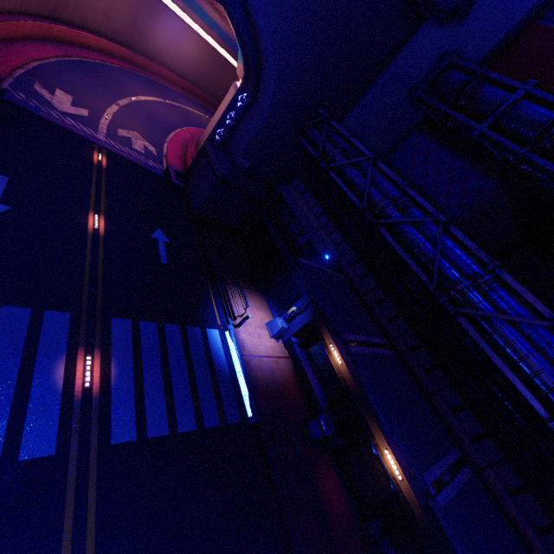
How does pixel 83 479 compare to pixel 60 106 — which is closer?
pixel 83 479

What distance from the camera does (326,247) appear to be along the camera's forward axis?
1619 centimetres

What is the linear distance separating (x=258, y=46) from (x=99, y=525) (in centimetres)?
2208

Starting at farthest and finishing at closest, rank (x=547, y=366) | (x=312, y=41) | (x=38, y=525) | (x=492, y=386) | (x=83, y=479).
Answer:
(x=312, y=41) > (x=492, y=386) > (x=547, y=366) > (x=83, y=479) > (x=38, y=525)

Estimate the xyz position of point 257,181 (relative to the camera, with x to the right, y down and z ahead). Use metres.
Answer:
(-1.42, -7.00, 20.27)

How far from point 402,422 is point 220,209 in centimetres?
1732

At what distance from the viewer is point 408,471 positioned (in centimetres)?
1132

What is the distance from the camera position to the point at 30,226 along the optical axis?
36.4 ft

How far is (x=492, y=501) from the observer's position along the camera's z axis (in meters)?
8.84

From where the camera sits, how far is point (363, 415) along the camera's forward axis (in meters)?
12.8

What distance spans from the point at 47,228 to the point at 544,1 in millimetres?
27093

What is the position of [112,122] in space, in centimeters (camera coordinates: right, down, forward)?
(-1282, -1201, 2153)

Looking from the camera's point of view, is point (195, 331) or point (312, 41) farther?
point (312, 41)

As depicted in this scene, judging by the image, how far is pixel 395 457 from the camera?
1136 centimetres

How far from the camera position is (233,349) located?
45.4ft

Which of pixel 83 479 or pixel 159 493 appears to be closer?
pixel 83 479

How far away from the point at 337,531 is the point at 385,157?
20402mm

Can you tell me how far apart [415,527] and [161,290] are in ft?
46.9

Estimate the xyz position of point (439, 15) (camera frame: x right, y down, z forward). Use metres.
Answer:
(8.02, -12.94, 13.69)

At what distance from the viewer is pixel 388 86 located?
679 inches

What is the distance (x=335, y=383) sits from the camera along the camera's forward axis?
14.8 m

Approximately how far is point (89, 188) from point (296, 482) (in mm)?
17367

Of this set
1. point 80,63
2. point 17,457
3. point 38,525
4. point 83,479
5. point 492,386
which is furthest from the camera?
point 80,63
